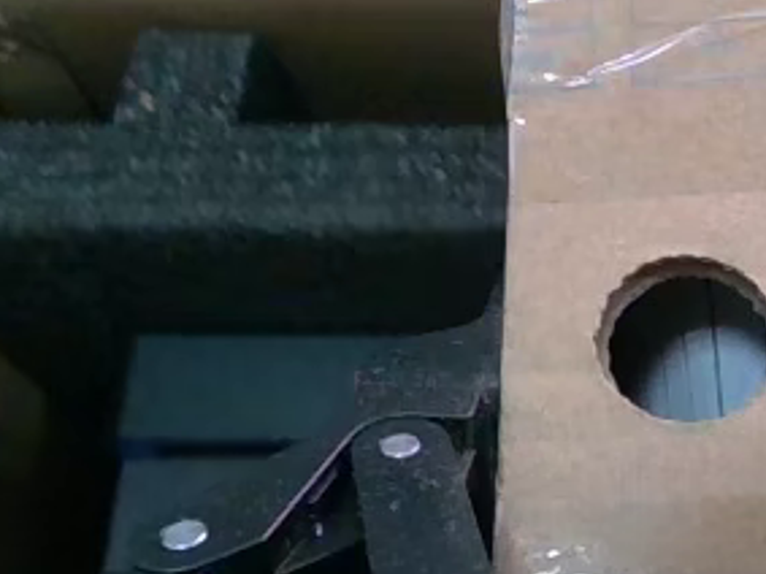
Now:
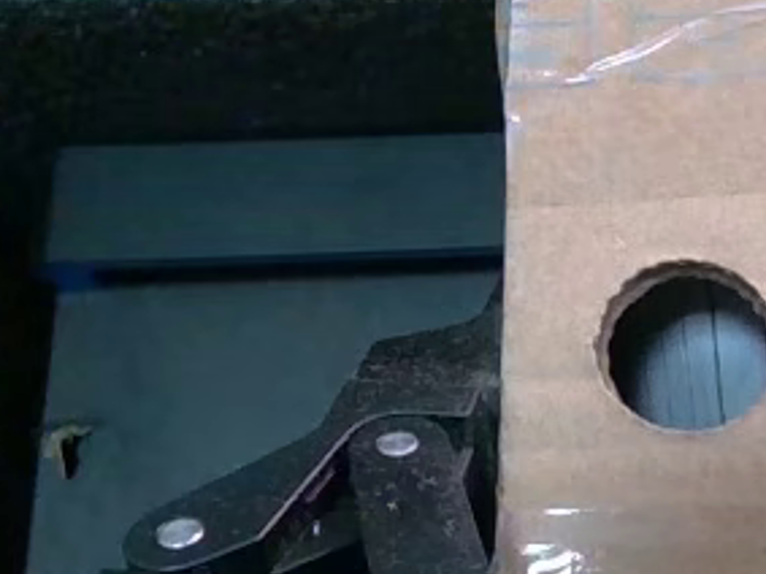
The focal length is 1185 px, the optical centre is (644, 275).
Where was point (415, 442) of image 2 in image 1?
on the gripper
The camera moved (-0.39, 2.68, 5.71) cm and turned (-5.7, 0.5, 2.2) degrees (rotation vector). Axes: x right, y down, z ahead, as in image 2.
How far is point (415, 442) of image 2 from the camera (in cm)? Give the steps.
Match in image 1: it moves with the camera, so can't triangulate
Depth ≈ 11.6 cm
